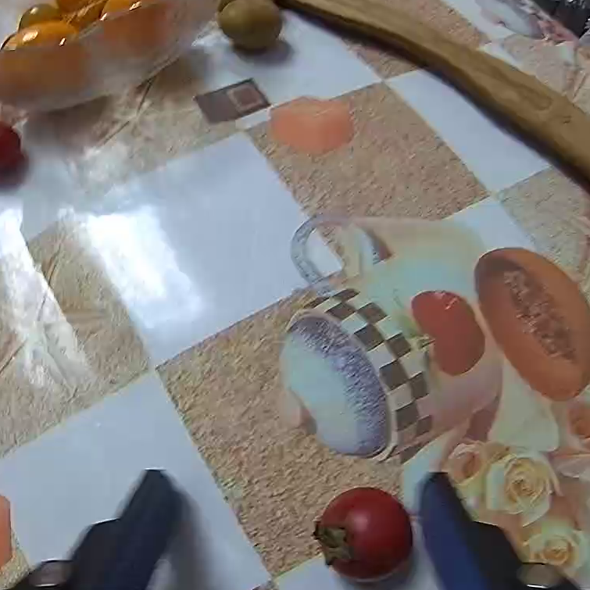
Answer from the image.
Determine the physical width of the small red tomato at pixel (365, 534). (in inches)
Roughly 0.9 inches.
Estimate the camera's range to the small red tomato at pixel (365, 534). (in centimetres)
10.2 centimetres, roughly.
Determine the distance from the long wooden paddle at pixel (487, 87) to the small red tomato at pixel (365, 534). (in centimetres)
About 16.3 centimetres apart.
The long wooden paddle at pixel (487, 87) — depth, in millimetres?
Its depth is about 154 millimetres.
